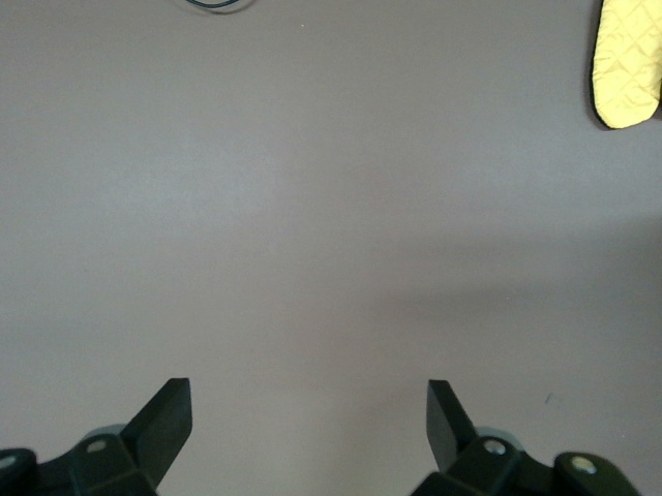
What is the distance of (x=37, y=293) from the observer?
24.15 inches

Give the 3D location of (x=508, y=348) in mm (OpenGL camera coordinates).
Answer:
(273, -151, -626)

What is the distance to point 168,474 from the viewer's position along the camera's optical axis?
0.648m

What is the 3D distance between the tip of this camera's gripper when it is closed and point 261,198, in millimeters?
469

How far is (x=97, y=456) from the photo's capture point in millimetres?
103

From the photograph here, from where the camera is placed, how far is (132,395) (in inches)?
24.87

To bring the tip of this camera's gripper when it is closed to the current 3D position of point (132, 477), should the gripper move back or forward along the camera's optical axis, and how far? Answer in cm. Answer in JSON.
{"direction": "back", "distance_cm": 7.4}

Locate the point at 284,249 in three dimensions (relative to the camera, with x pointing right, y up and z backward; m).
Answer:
(-0.075, 0.004, -0.608)

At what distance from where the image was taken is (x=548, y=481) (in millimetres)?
98

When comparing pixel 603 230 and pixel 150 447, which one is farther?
pixel 603 230

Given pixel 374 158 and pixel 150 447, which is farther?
pixel 374 158

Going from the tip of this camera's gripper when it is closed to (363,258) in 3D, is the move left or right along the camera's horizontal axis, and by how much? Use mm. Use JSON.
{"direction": "right", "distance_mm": 55}

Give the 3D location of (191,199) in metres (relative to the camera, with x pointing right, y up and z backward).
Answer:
(-0.213, 0.079, -0.599)

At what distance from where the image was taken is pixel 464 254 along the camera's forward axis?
610 millimetres

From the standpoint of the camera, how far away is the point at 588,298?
618 mm

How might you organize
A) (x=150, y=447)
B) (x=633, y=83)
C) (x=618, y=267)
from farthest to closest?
(x=618, y=267) > (x=633, y=83) > (x=150, y=447)

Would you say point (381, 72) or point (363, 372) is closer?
point (381, 72)

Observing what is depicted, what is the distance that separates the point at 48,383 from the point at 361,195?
0.575m

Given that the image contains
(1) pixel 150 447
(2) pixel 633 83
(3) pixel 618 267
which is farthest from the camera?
(3) pixel 618 267

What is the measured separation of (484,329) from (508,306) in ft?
0.166

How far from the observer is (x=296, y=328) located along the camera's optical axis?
0.621 m

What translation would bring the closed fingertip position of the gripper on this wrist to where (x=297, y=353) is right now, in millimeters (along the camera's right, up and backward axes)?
(-47, -96, -461)

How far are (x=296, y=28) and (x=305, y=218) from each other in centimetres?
27.4

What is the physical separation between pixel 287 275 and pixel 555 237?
414mm

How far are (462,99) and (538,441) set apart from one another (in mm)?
553

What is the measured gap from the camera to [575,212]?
60.4 centimetres

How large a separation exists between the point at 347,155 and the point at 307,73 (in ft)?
0.428
